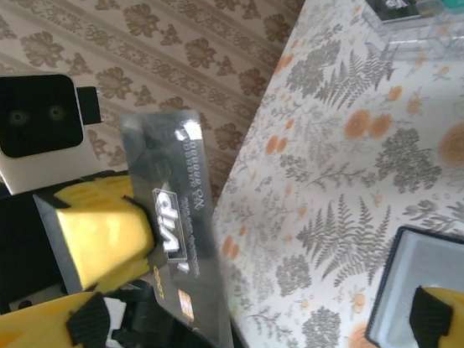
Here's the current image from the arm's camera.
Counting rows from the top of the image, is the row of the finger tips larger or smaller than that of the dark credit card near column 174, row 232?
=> The row number is larger for the finger tips.
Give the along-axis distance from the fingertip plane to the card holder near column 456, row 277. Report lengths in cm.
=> 10.8cm more.
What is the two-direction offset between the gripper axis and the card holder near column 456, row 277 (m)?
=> It's 0.140m to the right and 0.086m down in the gripper's frame.
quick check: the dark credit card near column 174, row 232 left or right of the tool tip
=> Left, judging by the image.
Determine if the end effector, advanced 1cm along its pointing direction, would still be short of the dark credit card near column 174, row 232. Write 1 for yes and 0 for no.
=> 1
